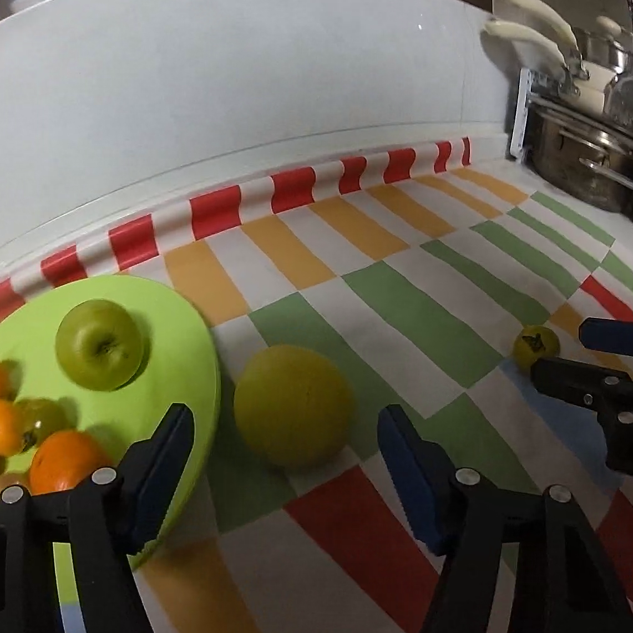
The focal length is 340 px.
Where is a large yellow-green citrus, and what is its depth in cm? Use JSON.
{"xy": [294, 405], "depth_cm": 11.7}
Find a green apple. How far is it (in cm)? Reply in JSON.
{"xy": [100, 344], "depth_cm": 15.0}
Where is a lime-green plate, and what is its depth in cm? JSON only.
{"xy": [11, 333], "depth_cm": 19.8}
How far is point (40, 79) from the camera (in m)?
0.152
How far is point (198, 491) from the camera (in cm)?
13.4
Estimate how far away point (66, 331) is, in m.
0.146
